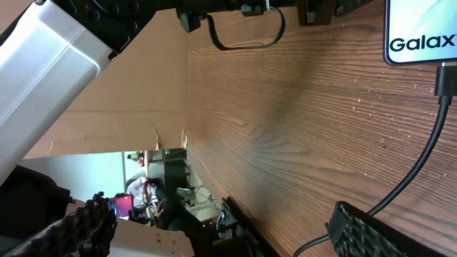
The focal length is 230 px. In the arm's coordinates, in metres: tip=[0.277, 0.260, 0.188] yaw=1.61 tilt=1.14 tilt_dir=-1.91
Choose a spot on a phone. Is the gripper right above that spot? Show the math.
Phone: at (421, 20)
Spot straight below the gripper: (453, 163)
Error right in the image ~ -0.024 m
Error up in the image ~ 0.115 m
Image right, in the arm's axes = (cos(yaw), sin(yaw)) = (cos(1.61), sin(1.61)) = (-0.039, 0.999)
Image up, in the arm's axes = (-sin(yaw), cos(yaw)) = (-0.999, -0.039)
Move = error right * image right + error up * image up = -0.024 * (-0.039, 0.999) + 0.115 * (-0.999, -0.039) = (-0.114, -0.028) m
Target = tip + move = (0.277, 0.260) + (-0.114, -0.028) = (0.163, 0.232) m
Length of the move = sqrt((-0.114)**2 + (-0.028)**2) = 0.117 m
Lined up (within 0.02 m)? 0.117 >= 0.02, so no
